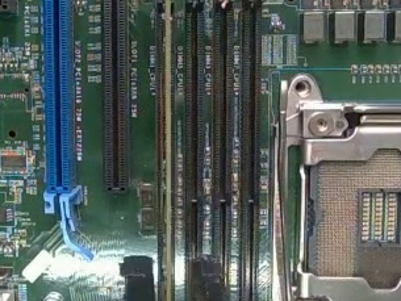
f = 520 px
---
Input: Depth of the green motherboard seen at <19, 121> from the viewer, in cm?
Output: 18.7 centimeters.
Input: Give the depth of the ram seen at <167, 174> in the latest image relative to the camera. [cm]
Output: 18.9 centimeters.
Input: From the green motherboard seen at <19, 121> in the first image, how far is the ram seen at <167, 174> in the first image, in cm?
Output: 5.9 centimeters.
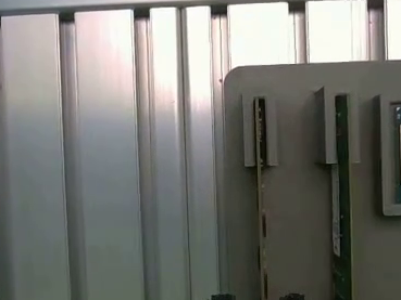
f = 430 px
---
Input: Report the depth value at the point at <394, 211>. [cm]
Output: 19.5 centimeters.
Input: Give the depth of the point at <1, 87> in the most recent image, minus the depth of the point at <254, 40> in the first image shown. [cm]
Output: 4.8 centimeters.
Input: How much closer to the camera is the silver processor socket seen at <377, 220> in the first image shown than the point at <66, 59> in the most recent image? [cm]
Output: 3.4 centimeters.
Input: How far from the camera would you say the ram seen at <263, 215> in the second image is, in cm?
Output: 20.4 centimeters.
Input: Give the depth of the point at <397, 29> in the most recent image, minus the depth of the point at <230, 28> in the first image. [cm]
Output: 3.0 centimeters.
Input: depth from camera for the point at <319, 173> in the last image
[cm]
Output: 20.9 centimeters.
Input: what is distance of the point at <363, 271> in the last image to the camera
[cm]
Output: 20.6 centimeters.
